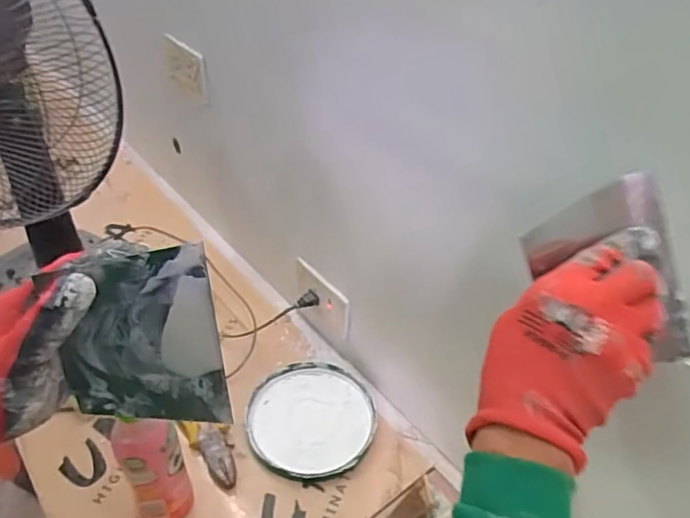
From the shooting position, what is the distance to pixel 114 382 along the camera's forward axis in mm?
357

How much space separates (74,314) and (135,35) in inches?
29.20

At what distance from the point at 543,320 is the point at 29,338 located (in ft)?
0.985

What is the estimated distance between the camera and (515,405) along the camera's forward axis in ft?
1.123

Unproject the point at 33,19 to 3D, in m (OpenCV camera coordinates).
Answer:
(-0.340, -0.261, 0.599)

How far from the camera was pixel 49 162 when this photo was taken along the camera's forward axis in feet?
2.404

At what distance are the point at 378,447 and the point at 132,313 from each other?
0.475m

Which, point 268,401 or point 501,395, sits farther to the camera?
point 268,401

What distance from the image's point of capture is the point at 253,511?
650mm

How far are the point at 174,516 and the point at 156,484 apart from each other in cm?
7.7

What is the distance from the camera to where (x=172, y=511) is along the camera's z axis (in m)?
0.610

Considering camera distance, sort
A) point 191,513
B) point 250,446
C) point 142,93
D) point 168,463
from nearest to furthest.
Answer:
point 168,463 → point 191,513 → point 250,446 → point 142,93

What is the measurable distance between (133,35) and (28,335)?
749mm

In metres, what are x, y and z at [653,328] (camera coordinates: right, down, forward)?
(0.198, 0.044, 0.352)

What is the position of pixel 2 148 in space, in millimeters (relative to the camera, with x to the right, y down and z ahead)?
(-444, -143, 712)

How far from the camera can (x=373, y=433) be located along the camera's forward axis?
2.370ft

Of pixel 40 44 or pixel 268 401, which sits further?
pixel 268 401

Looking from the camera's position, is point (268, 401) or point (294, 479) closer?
point (294, 479)

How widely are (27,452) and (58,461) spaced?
4.8 centimetres

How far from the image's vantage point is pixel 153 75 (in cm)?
96.4

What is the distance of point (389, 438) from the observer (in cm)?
72.7

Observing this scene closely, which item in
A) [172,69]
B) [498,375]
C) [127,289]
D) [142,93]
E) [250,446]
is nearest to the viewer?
[127,289]

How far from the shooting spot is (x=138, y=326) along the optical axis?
334mm
